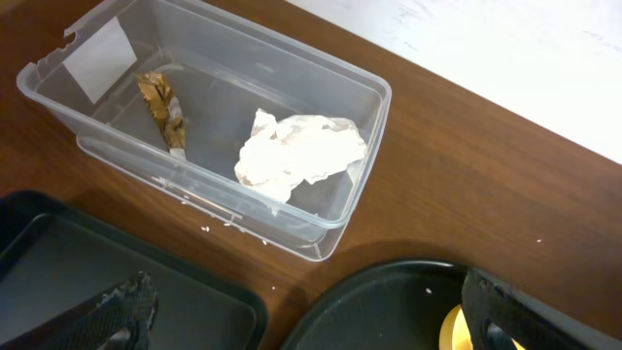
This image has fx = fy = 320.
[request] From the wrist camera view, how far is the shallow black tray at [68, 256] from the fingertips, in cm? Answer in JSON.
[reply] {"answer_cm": 32.4}
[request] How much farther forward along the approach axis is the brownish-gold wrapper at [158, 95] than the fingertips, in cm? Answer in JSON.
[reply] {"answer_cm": 31.9}
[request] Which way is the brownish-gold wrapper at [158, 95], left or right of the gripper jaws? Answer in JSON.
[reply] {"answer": "left"}
